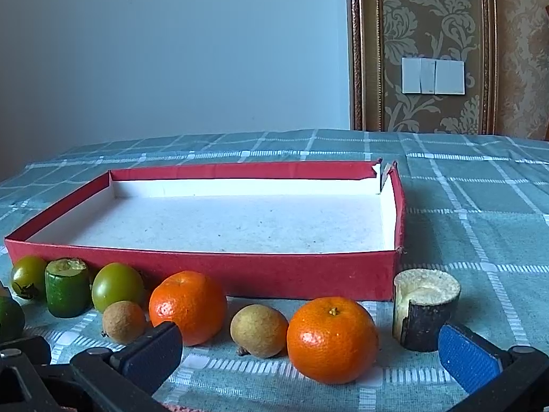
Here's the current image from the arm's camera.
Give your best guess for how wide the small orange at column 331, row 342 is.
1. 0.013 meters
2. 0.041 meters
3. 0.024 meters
2
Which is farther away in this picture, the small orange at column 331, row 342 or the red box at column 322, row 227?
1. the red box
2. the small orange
1
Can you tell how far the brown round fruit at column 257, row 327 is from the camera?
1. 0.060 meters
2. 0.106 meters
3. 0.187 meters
3
